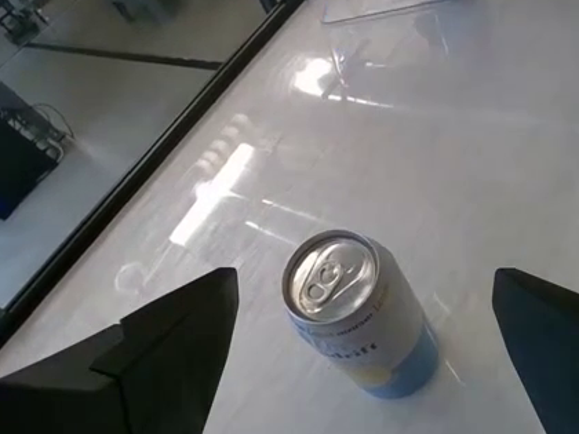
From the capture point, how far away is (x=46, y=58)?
3861 millimetres

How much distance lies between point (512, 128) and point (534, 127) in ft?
0.059

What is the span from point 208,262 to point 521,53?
37.8 cm

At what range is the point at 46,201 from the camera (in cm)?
247.1

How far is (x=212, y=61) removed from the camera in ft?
8.471

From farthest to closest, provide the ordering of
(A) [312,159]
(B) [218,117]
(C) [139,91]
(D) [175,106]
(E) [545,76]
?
(C) [139,91] > (D) [175,106] > (B) [218,117] > (A) [312,159] > (E) [545,76]

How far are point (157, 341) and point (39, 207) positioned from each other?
8.936 ft

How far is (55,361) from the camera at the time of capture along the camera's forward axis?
66 mm

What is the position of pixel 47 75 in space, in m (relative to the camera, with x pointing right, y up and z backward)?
(-1.871, 1.106, -3.624)

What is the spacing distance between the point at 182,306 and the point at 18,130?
2912 millimetres

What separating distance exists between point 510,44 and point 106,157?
233.7cm

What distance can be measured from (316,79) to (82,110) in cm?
280.3

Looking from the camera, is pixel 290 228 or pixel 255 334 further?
pixel 290 228

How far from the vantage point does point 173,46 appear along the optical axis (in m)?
2.958

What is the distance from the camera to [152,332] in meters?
0.074

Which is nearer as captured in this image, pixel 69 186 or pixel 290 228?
pixel 290 228

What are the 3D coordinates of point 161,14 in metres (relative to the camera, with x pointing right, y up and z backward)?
(-0.949, 1.523, -3.420)

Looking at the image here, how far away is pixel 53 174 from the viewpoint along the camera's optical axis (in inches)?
103.47

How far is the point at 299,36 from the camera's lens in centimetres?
64.1

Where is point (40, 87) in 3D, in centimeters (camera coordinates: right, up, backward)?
(-186.2, 97.7, -351.4)

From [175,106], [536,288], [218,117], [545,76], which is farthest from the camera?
[175,106]

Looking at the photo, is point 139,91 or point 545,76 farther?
point 139,91

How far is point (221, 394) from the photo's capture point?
36.5 cm
